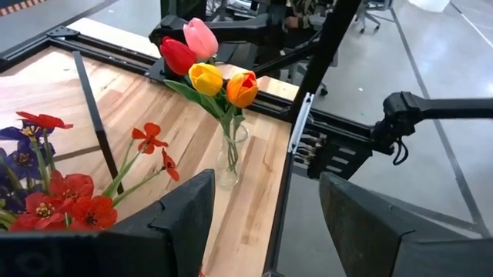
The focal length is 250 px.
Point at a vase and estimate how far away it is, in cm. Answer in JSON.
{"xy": [235, 135], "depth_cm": 40.4}
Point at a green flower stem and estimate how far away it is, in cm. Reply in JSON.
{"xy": [45, 131], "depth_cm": 20.1}
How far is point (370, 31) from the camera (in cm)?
371.7
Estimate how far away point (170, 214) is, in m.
0.067
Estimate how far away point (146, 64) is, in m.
0.730
